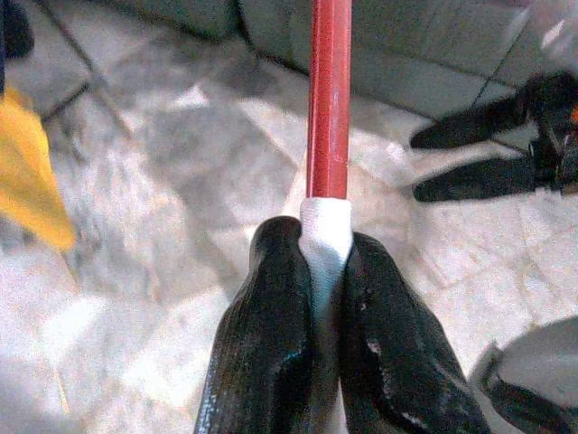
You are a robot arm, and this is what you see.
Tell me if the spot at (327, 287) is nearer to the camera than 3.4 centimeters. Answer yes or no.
No.
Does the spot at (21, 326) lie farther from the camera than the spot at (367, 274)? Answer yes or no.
Yes.
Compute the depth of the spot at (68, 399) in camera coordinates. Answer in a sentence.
Its depth is about 71.4 centimeters.
